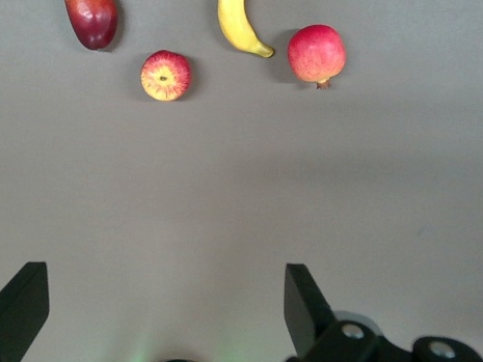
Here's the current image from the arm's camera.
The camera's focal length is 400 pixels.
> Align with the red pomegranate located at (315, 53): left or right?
right
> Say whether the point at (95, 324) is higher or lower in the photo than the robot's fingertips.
lower
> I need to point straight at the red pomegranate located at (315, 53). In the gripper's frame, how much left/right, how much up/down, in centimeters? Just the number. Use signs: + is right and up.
(17.1, 13.4)
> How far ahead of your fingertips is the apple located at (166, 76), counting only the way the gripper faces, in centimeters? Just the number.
39.4
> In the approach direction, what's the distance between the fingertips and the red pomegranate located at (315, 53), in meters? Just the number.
0.372
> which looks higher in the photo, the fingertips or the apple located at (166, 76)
the apple located at (166, 76)
